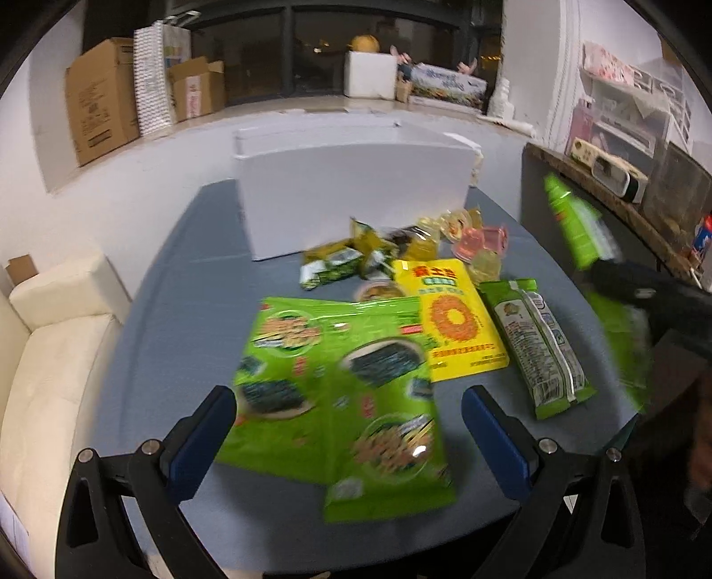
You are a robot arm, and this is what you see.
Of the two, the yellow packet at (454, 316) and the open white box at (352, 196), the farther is the open white box.
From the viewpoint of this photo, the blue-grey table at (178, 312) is 0.233 meters away.
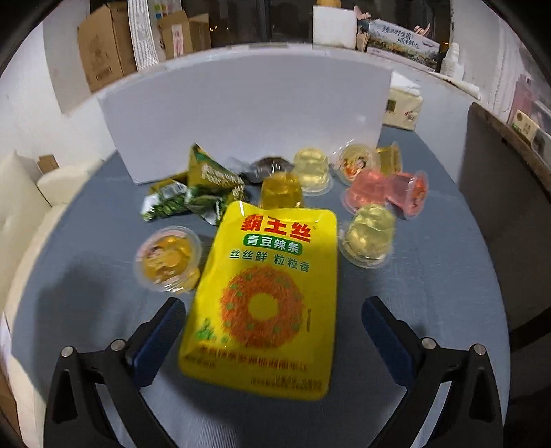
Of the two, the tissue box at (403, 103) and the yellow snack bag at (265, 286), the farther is the tissue box.
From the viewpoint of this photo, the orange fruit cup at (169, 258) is 0.117 meters away.
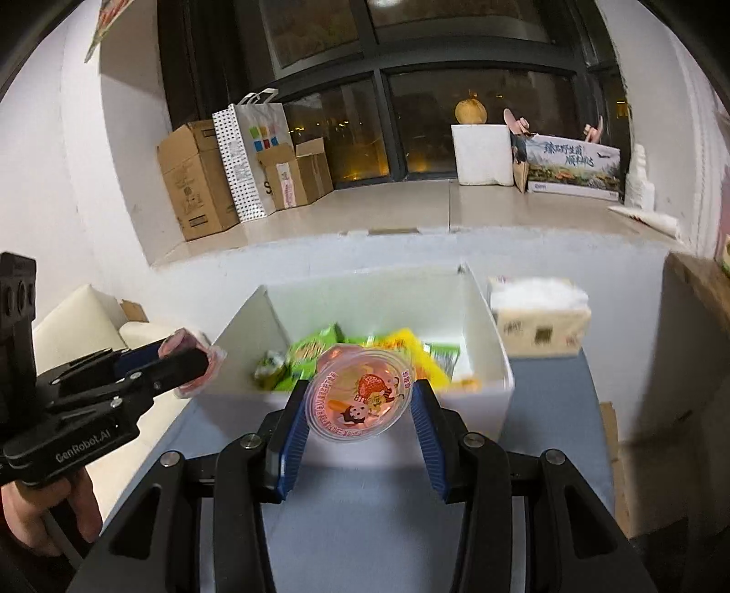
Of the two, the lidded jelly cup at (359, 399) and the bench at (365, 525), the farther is the bench.
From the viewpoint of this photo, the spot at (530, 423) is 0.249 meters away.
